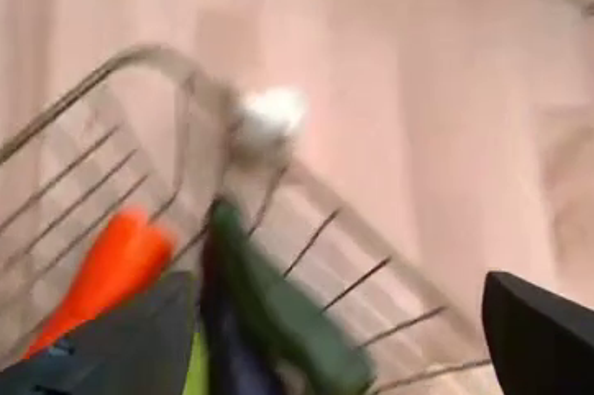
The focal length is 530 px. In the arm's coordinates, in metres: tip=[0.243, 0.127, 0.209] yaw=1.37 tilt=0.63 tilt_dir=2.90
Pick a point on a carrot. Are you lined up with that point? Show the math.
Carrot: pixel (130, 254)
Spot straight below the gripper: (305, 333)
Gap right in the picture ≈ -0.093 m
Gap up in the picture ≈ 0.042 m
Picture right, in the arm's axes = (cos(yaw), sin(yaw)) = (cos(1.37), sin(1.37)) = (0.199, 0.980)
Picture up, in the arm's axes = (-sin(yaw), cos(yaw)) = (-0.980, 0.199)
Move = gap right × picture right + gap up × picture up = -0.093 × (0.199, 0.980) + 0.042 × (-0.980, 0.199) = (-0.060, -0.083) m
Target = tip + move = (0.243, 0.127) + (-0.060, -0.083) = (0.183, 0.044) m
Distance to move = √((-0.060)² + (-0.083)²) = 0.102 m
Lined up (within 0.02 m)? 0.102 ≥ 0.02, so no
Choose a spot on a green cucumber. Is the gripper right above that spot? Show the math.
Green cucumber: pixel (286, 323)
Spot straight below the gripper: (305, 333)
Gap right in the picture ≈ -0.009 m
Gap up in the picture ≈ 0.004 m
Picture right, in the arm's axes = (cos(yaw), sin(yaw)) = (cos(1.37), sin(1.37)) = (0.199, 0.980)
Picture up, in the arm's axes = (-sin(yaw), cos(yaw)) = (-0.980, 0.199)
Move = gap right × picture right + gap up × picture up = -0.009 × (0.199, 0.980) + 0.004 × (-0.980, 0.199) = (-0.006, -0.008) m
Target = tip + move = (0.243, 0.127) + (-0.006, -0.008) = (0.237, 0.119) m
Distance to move = √((-0.006)² + (-0.008)²) = 0.010 m
Lined up (within 0.02 m)? 0.010 < 0.02, so yes
